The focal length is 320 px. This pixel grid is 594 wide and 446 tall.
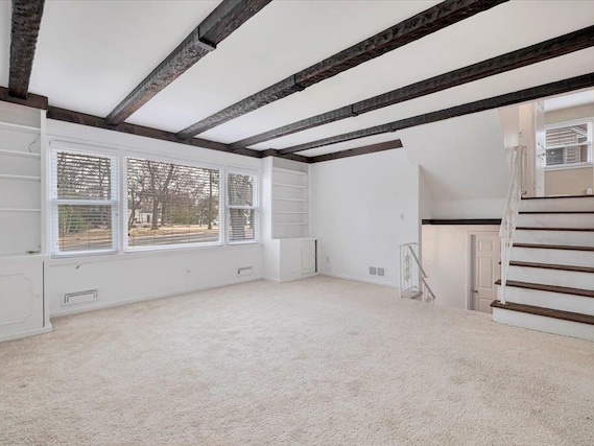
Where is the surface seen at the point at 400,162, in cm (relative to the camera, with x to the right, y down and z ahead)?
(173, -102, 539)

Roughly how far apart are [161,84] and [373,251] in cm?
426

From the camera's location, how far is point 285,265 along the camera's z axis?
230 inches

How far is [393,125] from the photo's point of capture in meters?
4.45

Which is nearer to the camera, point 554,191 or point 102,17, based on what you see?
point 102,17

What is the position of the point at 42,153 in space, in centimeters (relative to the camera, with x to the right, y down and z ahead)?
(-278, -76, 343)

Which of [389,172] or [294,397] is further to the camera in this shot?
[389,172]

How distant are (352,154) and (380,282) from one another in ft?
7.88

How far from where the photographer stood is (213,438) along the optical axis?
170 centimetres

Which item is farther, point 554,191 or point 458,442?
point 554,191

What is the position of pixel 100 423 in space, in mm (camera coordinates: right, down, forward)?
(-1131, 1154, 1814)

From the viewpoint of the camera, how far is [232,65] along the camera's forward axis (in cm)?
277

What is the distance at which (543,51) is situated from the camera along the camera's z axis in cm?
245

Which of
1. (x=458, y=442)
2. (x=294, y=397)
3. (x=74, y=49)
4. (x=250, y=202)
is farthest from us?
(x=250, y=202)

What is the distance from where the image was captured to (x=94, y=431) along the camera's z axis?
5.71ft

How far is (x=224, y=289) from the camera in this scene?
16.8 feet

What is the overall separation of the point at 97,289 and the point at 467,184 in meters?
5.61

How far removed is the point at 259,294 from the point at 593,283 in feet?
12.9

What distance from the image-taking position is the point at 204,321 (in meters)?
3.61

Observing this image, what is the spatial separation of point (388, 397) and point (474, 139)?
368 centimetres

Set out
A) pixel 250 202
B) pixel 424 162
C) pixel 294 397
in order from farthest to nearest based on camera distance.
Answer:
pixel 250 202
pixel 424 162
pixel 294 397

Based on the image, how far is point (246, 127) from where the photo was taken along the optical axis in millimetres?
4636

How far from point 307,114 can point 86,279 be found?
3.49 meters
